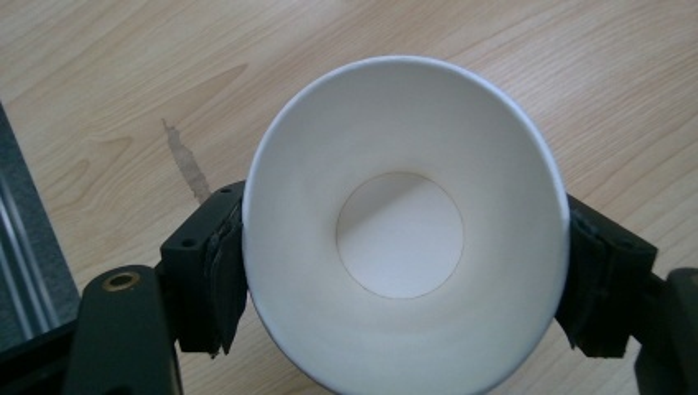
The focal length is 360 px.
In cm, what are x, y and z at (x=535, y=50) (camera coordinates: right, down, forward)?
(9.4, -7.4, 17.8)

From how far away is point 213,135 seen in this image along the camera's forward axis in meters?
0.182

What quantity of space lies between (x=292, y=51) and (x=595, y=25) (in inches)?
6.10

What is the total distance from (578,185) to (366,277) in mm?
110

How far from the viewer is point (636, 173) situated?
159mm

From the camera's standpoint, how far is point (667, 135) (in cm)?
16.2

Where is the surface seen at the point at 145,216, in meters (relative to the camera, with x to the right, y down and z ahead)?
(-0.099, 0.009, 0.174)

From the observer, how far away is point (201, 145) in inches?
7.12

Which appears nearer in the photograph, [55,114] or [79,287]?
[79,287]

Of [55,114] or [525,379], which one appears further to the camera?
[55,114]

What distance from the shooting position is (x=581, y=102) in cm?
16.9

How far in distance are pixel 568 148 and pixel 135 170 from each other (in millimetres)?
211

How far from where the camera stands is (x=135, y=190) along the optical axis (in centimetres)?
17.8

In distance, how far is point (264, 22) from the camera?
7.73 inches

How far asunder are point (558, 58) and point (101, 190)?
9.39 inches

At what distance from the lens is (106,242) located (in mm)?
172

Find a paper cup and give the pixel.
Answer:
(404,229)

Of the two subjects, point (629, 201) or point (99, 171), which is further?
point (99, 171)
